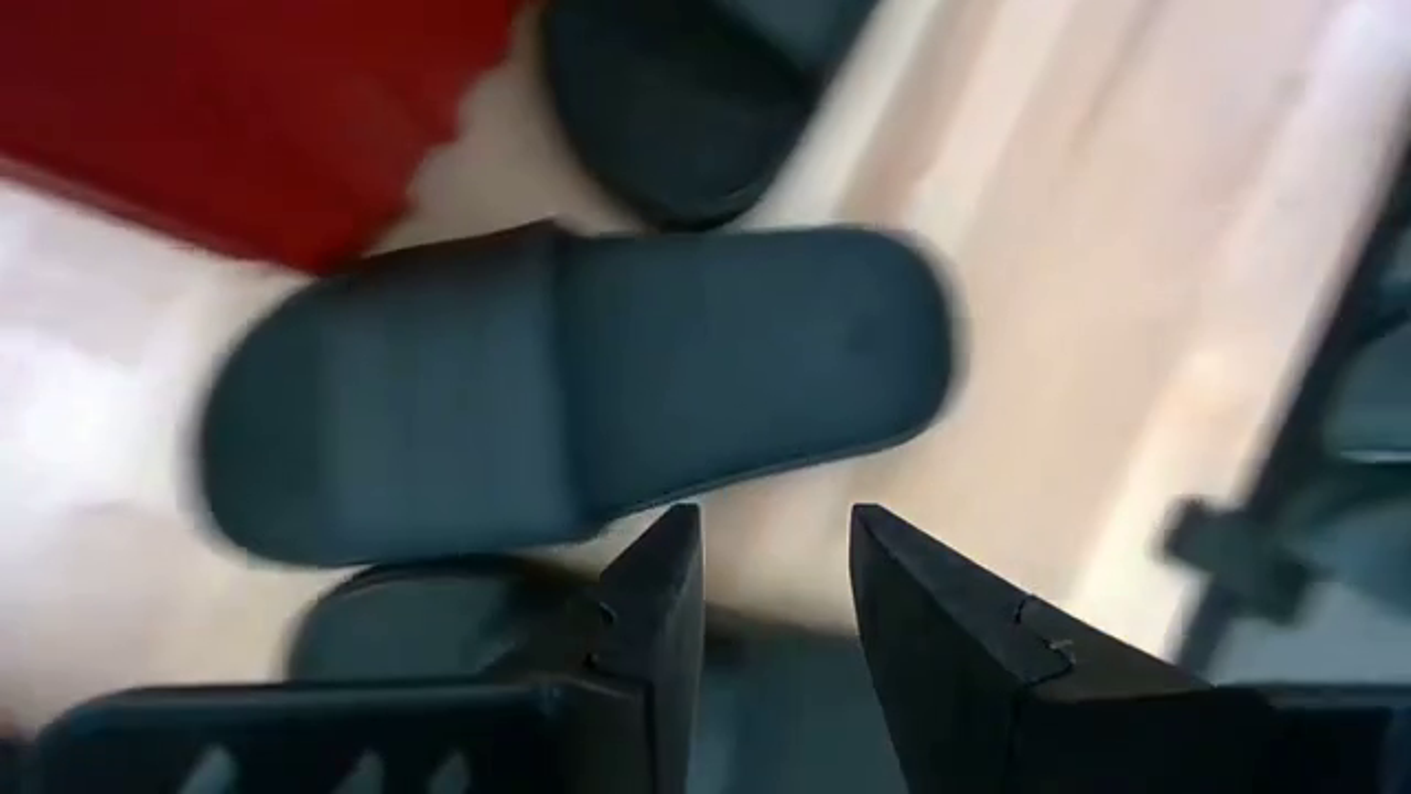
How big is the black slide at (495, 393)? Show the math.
Actual span ≈ 23.3 cm
Endpoints: (199, 452), (943, 306)
Span in the image = √((943 - 199)² + (452 - 306)²) = 758 px
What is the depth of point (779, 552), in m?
0.253
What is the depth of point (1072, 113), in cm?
26.4
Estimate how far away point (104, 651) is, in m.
0.235
